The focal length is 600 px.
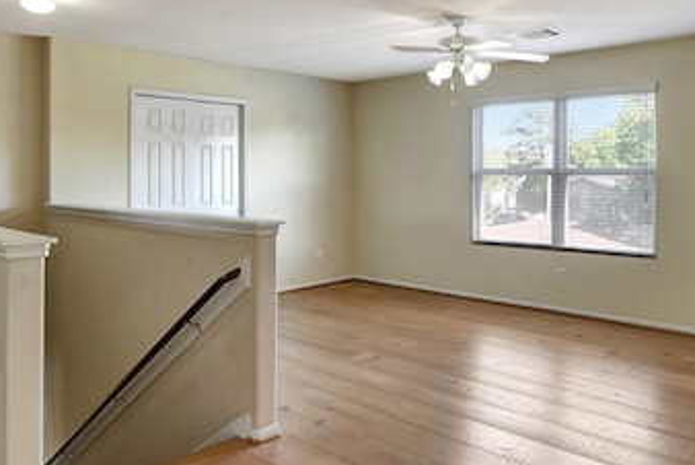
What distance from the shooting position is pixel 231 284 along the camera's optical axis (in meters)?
3.08

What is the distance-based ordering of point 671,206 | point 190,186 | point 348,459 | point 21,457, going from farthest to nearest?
point 190,186 → point 671,206 → point 348,459 → point 21,457

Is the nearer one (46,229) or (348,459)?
(348,459)

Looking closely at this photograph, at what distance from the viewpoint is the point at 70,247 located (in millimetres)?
4529

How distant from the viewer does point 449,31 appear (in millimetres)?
4567

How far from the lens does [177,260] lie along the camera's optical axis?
355 cm

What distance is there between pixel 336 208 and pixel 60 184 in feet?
10.4

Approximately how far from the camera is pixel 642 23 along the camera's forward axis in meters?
4.22

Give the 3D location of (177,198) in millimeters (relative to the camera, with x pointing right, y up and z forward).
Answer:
(-1607, 339, 5706)

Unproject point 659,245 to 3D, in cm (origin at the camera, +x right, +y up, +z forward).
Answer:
(256, -10, 495)

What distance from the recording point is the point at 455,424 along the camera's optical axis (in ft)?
10.4

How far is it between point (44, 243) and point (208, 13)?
94.1 inches

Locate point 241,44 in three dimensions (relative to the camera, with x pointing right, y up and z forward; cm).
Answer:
(-90, 162, 504)

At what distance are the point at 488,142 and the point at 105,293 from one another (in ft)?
12.6

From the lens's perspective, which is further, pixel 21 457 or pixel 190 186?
pixel 190 186

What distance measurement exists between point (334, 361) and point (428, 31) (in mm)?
2556

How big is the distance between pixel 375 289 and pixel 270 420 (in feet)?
12.7

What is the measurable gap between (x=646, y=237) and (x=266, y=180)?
145 inches

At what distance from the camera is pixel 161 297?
369 cm

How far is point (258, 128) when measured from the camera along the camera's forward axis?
627 centimetres

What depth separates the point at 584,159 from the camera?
17.5 ft

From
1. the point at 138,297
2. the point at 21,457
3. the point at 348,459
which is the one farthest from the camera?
the point at 138,297
